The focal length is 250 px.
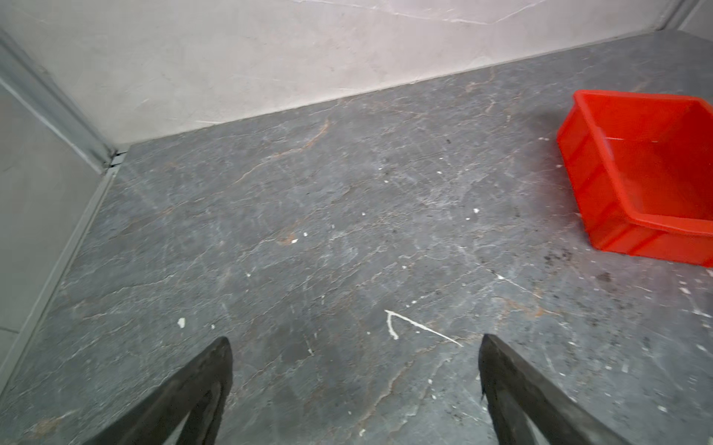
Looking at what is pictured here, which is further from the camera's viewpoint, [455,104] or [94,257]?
[455,104]

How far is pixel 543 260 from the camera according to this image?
254 mm

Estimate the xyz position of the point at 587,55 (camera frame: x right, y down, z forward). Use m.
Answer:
(0.467, -0.301, 0.501)

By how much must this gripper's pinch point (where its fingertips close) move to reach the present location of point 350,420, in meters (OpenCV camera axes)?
(-0.003, 0.098, 0.100)

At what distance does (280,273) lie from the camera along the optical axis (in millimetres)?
273

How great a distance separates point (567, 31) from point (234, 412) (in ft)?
2.634

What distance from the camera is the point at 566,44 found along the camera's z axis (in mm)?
532

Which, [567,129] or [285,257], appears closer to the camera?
[285,257]

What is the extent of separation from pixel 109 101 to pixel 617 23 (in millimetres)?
991

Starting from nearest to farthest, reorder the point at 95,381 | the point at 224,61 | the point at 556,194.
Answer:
the point at 95,381 → the point at 556,194 → the point at 224,61

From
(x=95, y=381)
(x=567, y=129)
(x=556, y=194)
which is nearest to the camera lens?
(x=95, y=381)

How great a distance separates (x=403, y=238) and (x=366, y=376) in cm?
13.5

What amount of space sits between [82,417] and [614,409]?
422 millimetres

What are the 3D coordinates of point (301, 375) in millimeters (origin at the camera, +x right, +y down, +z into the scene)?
(-47, 129, 214)

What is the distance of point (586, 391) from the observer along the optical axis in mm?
190

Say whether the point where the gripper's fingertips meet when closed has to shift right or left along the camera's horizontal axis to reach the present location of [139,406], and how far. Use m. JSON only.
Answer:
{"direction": "left", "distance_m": 0.054}

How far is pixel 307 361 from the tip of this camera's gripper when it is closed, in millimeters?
150

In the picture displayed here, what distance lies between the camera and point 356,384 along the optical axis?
8.14 inches

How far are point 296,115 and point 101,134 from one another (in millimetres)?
342

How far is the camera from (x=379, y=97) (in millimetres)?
477

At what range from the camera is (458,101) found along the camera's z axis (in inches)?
17.64

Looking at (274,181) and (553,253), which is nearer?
(553,253)

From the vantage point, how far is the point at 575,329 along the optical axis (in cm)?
21.5

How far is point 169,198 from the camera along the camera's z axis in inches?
14.10

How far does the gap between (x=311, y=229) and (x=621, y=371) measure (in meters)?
0.300

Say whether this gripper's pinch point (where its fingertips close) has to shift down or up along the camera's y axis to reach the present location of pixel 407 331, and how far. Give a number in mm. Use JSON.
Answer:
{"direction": "down", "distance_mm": 48}

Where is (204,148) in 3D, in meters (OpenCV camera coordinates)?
(-0.257, -0.106, 0.424)
